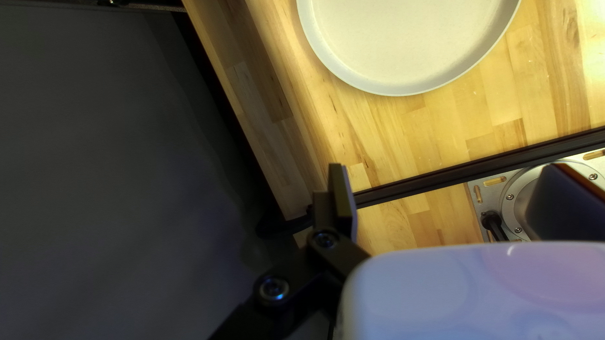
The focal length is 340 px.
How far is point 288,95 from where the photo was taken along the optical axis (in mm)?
473

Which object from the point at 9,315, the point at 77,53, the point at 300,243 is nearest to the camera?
the point at 9,315

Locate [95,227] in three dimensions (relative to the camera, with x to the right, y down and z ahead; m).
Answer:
(-0.226, 0.055, 0.362)

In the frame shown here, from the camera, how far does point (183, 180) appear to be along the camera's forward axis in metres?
0.515

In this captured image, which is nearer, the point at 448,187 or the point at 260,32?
the point at 260,32

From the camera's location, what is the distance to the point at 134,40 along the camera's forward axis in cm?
50.7

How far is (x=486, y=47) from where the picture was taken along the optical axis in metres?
0.395

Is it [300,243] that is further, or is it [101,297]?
[300,243]

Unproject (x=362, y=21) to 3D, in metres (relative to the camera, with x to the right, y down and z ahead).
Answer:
(0.073, -0.192, 0.414)

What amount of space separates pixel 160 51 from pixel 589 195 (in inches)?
23.43

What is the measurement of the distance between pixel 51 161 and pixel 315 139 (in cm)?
31.6

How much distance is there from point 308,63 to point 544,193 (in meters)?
0.361

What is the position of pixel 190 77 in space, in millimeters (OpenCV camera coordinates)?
(-207, -182, 616)

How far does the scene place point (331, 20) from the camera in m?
0.420

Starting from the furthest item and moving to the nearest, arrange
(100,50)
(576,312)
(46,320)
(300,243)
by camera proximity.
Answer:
1. (300,243)
2. (100,50)
3. (46,320)
4. (576,312)

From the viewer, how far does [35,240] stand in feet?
1.004

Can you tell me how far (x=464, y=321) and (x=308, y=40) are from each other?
16.28 inches

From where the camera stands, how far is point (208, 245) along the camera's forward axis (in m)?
0.523

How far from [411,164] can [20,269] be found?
0.452 m

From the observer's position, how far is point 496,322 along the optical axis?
0.061 meters

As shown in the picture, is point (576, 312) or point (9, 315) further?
point (9, 315)

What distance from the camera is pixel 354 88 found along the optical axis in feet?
1.478

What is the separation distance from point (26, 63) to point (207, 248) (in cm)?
31.8
